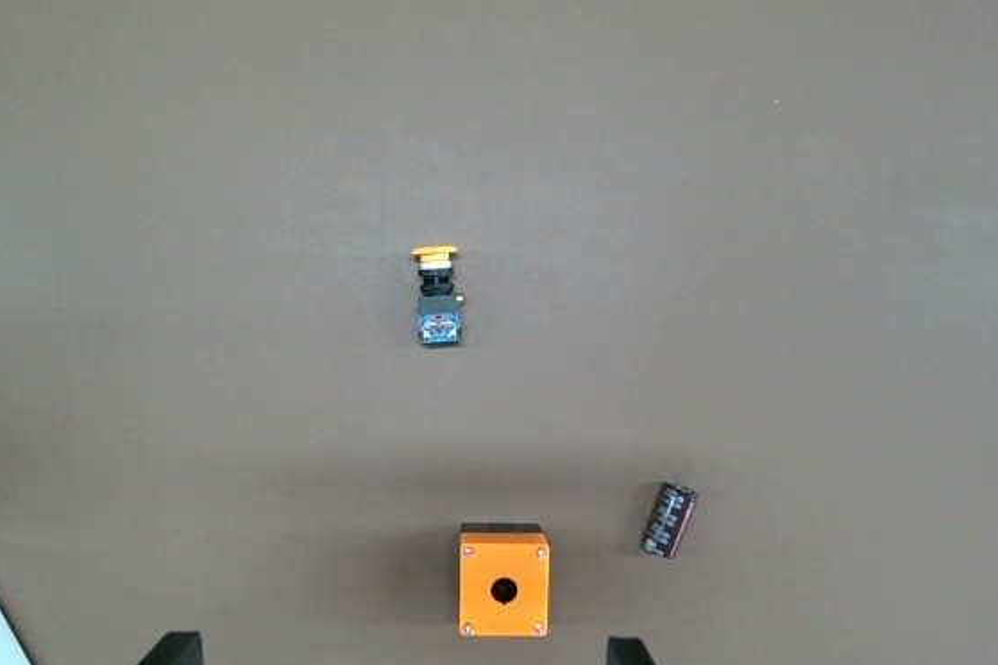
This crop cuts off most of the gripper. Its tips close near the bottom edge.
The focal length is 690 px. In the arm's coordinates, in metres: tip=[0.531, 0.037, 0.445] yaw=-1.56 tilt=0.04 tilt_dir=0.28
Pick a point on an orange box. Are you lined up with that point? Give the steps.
Orange box: at (507, 556)
Spot straight below the gripper: (445, 432)
Gap right in the image ~ 0.049 m
Gap up in the image ~ -0.095 m
Image right, in the arm's axes = (cos(yaw), sin(yaw)) = (cos(-1.56), sin(-1.56)) = (0.011, -1.000)
Image up, in the arm's axes = (-sin(yaw), cos(yaw)) = (1.000, 0.011)
Move = gap right * image right + gap up * image up = 0.049 * (0.011, -1.000) + (-0.095) * (1.000, 0.011) = (-0.094, -0.050) m
Target = tip + move = (0.531, 0.037) + (-0.094, -0.050) = (0.437, -0.013) m
Distance to move = sqrt((-0.094)**2 + (-0.050)**2) = 0.106 m
Lined up (within 0.02 m)? 0.106 >= 0.02, so no
